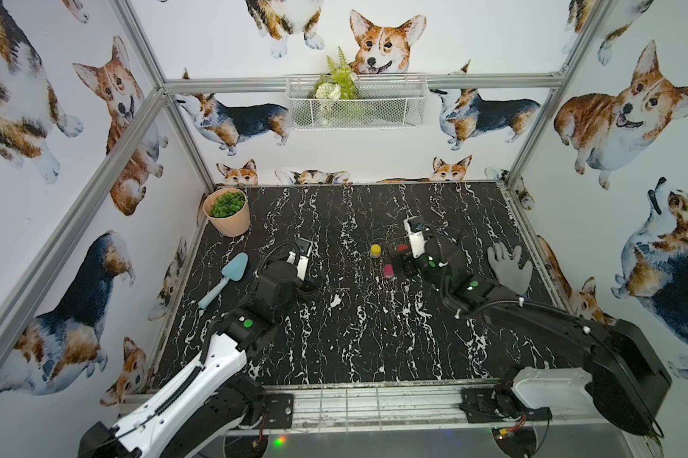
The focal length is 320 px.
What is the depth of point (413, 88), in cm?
93.8
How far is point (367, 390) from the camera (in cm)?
78.9
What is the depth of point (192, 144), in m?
1.093
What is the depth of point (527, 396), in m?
0.621
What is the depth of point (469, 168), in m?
1.241
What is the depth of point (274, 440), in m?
0.770
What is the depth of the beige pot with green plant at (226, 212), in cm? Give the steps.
Edges: (226, 187), (226, 237)
Actual size ≈ 16.7 cm
Size in pixels = 237 - 187 = 50 px
Depth = focal length × actual size / size in pixels = 320 × 16.7 / 50 = 106.9 cm
